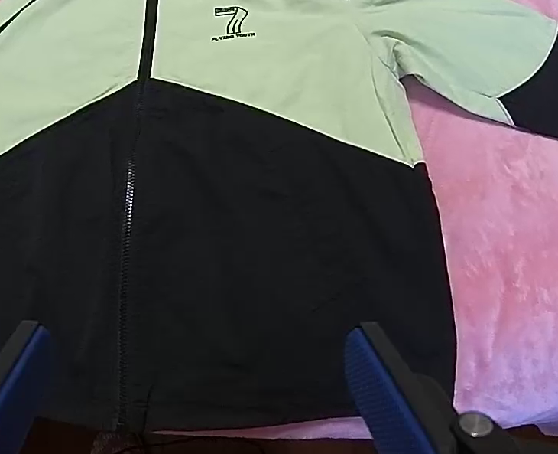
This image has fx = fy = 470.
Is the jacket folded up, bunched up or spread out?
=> Spread out flat
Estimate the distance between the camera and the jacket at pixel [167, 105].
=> 17.8 inches
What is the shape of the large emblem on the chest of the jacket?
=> The emblem is shaped like the number 7.
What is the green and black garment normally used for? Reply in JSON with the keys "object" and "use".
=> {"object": "jacket", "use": "worn on the upper body for warmth and protection from the weather"}
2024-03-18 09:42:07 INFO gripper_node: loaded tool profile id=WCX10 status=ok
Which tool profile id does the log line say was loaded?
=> The loaded tool profile id is WCX10.
